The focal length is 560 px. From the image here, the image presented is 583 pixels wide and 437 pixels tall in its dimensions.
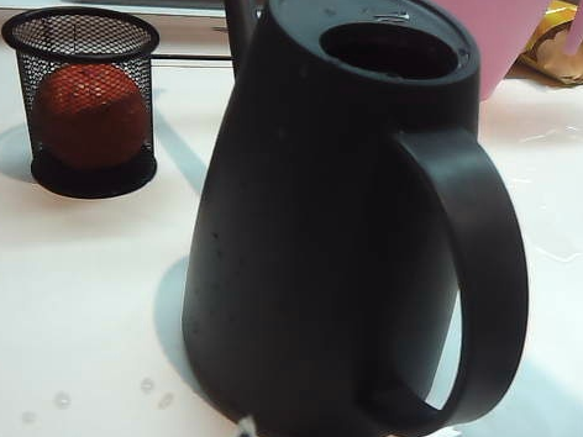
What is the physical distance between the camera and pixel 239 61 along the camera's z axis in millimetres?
330

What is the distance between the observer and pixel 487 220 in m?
0.16

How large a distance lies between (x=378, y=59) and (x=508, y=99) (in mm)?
439

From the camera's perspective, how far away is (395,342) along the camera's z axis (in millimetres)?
221

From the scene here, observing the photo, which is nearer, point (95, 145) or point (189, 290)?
point (189, 290)

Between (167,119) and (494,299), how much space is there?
0.37 metres

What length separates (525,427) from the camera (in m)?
0.27

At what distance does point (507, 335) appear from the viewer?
16.4 cm

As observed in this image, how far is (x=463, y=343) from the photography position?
0.16 metres

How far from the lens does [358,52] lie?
209mm

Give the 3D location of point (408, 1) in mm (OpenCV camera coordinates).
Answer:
(47, -87, 228)

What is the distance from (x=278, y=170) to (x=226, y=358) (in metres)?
0.09

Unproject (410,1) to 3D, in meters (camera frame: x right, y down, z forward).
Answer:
(0.048, -0.087, 0.228)

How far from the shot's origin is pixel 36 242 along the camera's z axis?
1.101 feet

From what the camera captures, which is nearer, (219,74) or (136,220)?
(136,220)

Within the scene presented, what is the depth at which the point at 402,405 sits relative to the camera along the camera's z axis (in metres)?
0.22

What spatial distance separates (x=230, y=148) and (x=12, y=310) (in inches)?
6.29

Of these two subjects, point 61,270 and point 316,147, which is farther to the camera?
point 61,270

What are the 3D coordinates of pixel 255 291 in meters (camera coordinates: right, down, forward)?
(-0.014, 0.029, 0.220)

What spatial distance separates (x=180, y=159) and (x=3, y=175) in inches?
4.66

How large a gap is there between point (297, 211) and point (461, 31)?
9.5 cm

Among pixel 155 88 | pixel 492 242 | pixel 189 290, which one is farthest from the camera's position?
pixel 155 88

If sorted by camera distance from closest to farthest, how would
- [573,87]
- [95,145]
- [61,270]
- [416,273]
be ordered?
[416,273] < [61,270] < [95,145] < [573,87]
